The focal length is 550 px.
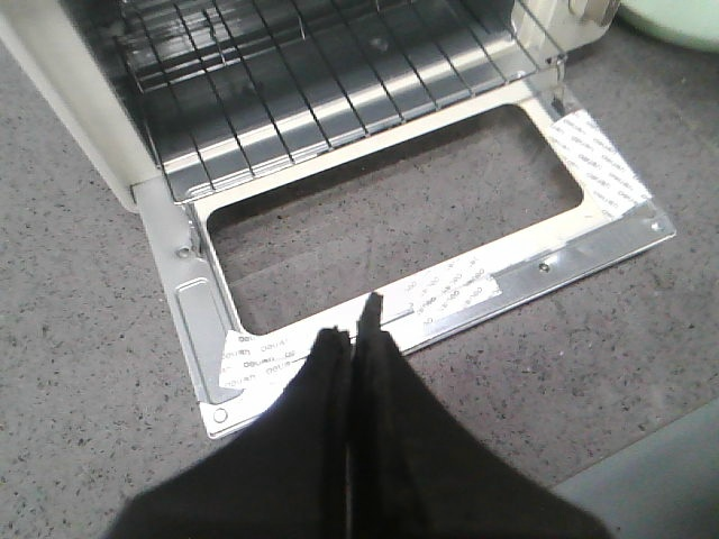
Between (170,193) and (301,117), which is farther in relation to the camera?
(301,117)

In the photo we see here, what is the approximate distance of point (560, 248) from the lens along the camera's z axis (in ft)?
1.047

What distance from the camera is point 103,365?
0.326 meters

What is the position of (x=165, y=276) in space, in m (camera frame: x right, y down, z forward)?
(-0.109, 0.018, 0.310)

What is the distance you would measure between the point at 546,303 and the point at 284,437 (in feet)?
0.958

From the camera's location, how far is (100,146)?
295mm

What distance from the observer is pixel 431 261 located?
0.355m

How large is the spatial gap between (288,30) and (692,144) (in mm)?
301

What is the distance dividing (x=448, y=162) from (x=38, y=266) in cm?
28.3

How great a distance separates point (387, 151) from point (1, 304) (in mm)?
270

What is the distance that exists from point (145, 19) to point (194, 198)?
0.471 feet

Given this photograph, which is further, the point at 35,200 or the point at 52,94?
the point at 35,200

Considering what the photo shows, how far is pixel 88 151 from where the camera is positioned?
0.290m

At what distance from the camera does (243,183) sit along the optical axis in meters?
0.339

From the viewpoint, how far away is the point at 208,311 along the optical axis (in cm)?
30.1

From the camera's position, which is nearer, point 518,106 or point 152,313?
point 152,313

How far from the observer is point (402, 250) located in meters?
0.360

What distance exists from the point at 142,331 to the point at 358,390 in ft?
0.860

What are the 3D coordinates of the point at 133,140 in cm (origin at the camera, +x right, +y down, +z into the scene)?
(-12.6, -5.8, 30.8)

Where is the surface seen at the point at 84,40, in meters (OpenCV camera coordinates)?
(-0.124, -0.091, 0.250)

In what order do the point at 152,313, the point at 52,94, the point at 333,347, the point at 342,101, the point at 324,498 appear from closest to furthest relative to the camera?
the point at 324,498 < the point at 333,347 < the point at 52,94 < the point at 152,313 < the point at 342,101

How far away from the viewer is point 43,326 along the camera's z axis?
1.112 ft

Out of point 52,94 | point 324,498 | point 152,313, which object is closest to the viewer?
point 324,498
